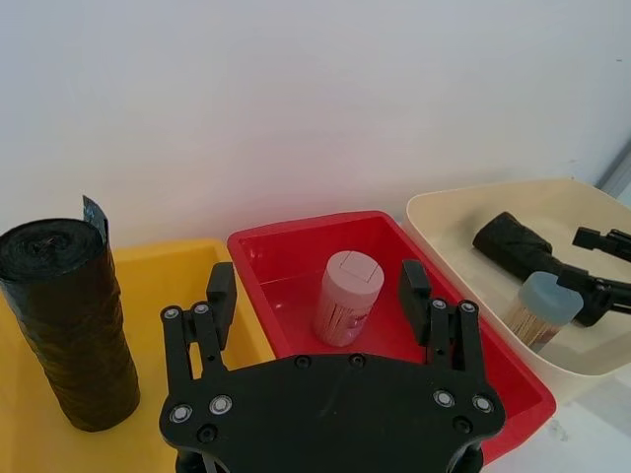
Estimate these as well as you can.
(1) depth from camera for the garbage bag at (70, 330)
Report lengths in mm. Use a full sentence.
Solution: The garbage bag at (70, 330) is at a depth of 193 millimeters.
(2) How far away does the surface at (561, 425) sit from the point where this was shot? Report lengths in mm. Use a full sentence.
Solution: Looking through the camera, the surface at (561, 425) is about 347 millimeters away.
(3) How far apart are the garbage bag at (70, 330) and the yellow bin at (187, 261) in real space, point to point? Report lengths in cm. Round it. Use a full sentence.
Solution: The 3D distance between the garbage bag at (70, 330) and the yellow bin at (187, 261) comes to 14 centimeters.
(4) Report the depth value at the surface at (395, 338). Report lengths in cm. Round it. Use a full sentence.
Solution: From where the picture was taken, the surface at (395, 338) is about 38 centimeters away.
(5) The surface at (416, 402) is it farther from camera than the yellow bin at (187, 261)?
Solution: No
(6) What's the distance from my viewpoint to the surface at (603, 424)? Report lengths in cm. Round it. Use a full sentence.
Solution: The camera is separated from the surface at (603, 424) by 36 centimeters.
